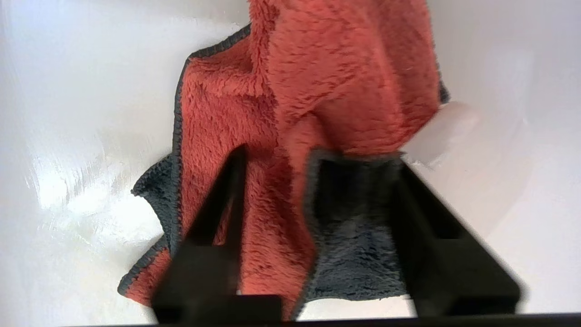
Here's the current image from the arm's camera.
The towel at (318, 81) lies at roughly 3.7 inches from the camera.
The photo places the spot at pixel (539, 262) at a depth of 6.3 inches.
From where the picture was taken, the spot at pixel (522, 73) is about 4.9 inches away.
From the lens, the spot at pixel (279, 64) is about 3.7 inches away.
The distance of the spot at pixel (485, 197) from the towel at (318, 81) is about 4.4 inches.
The depth at the spot at pixel (485, 197) is 5.8 inches.
